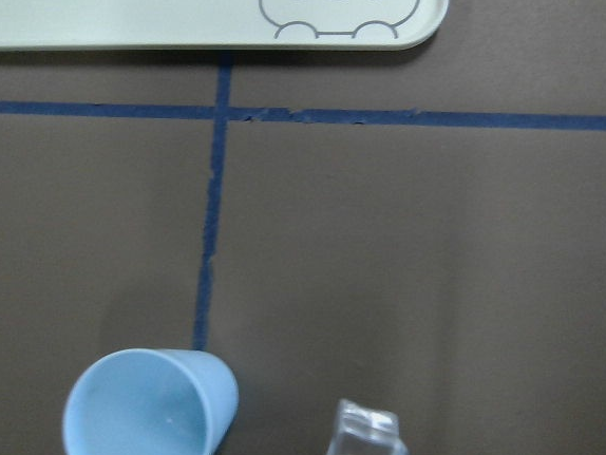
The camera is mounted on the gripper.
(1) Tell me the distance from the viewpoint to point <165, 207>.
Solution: around 34.4 centimeters
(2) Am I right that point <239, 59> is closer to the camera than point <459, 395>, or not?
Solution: nope
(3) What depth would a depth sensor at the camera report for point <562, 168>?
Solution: around 30.5 centimeters
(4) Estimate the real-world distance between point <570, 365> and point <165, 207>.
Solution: around 28.1 centimeters
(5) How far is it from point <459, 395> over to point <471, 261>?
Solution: around 8.3 centimeters
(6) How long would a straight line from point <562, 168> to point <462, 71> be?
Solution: around 9.0 centimeters
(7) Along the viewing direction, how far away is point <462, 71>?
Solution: around 32.3 centimeters
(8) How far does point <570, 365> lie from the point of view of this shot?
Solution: around 29.0 centimeters
